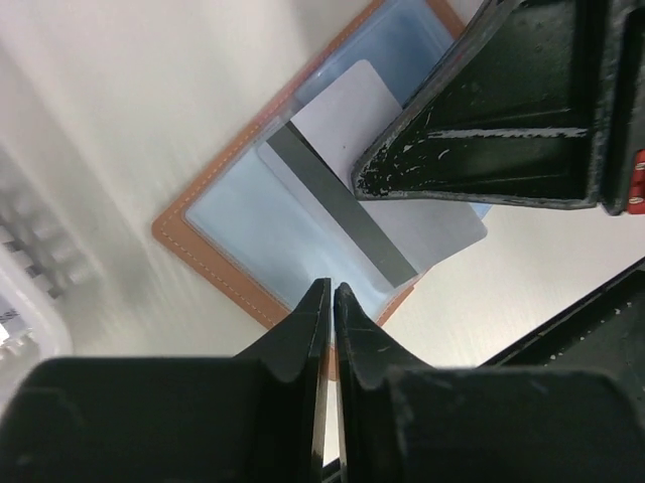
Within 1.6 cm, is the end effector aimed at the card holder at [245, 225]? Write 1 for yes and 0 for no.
0
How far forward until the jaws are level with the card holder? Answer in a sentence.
Along the gripper's pointing direction, the card holder lies ahead of the fingertips by 2.6 cm.
